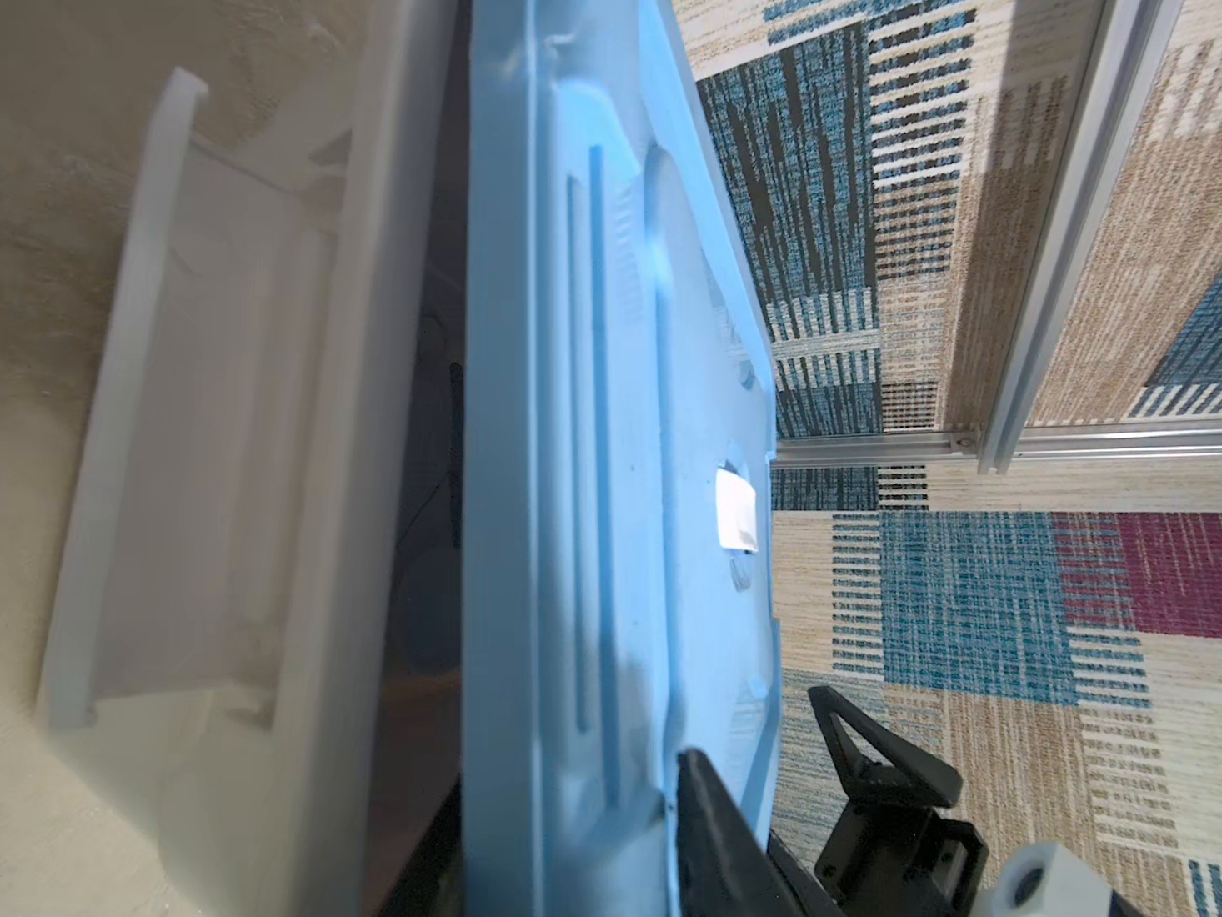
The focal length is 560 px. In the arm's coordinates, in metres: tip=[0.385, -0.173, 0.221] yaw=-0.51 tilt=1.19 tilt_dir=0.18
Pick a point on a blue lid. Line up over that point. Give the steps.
Blue lid: at (618, 652)
Spot straight below the gripper: (33, 680)
Offset right in the image ~ -0.015 m (measured parallel to the ground, though from here the point appears right of the landing spot)
Offset up in the image ~ 0.023 m
Image right, in the arm's axes = (cos(yaw), sin(yaw)) = (cos(-0.51), sin(-0.51)) = (0.873, -0.488)
Image up, in the arm's axes = (-sin(yaw), cos(yaw)) = (0.488, 0.873)
Move = offset right * image right + offset up * image up = -0.015 * (0.873, -0.488) + 0.023 * (0.488, 0.873) = (-0.002, 0.027) m
Target = tip + move = (0.385, -0.173) + (-0.002, 0.027) = (0.383, -0.146) m
Length of the move = sqrt((-0.002)**2 + 0.027**2) = 0.027 m
Already lined up (within 0.02 m)? 0.027 >= 0.02, so no
